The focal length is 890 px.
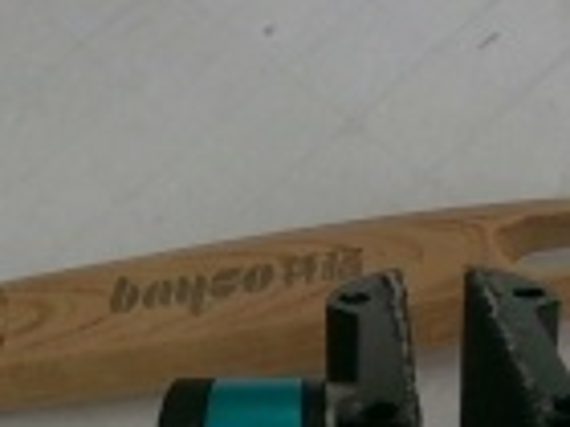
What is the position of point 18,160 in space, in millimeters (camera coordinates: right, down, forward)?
(-52, -10, 180)

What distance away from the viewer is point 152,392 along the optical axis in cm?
14.7

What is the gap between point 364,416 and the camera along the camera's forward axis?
7.2 cm

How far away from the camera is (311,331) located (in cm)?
12.9

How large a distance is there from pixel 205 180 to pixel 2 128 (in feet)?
0.153

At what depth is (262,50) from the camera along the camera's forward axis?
0.603 ft

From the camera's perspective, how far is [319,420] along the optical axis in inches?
2.96

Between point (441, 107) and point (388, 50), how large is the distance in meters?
0.018

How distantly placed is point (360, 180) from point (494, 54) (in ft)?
0.124

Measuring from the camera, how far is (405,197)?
0.158m

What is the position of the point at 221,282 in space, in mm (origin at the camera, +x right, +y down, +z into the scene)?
(-9, 10, 132)

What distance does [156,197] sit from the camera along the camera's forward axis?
16.9cm

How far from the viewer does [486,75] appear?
0.557 ft

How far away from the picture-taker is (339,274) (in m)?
0.129

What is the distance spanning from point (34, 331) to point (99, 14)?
8.7 centimetres

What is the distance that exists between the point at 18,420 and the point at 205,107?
0.069 metres

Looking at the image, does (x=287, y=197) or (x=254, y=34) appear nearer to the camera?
(x=287, y=197)

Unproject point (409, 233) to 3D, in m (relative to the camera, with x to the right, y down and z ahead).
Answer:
(0.018, 0.003, 0.127)

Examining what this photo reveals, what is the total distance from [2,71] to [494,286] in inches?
5.37
